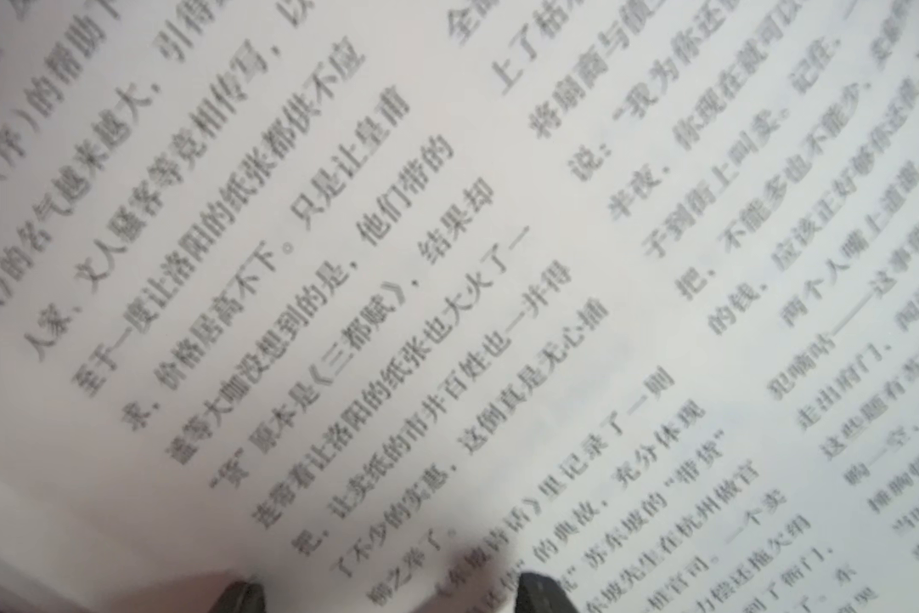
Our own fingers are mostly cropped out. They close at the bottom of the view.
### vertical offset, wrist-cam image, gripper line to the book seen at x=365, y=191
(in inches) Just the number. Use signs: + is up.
2.5

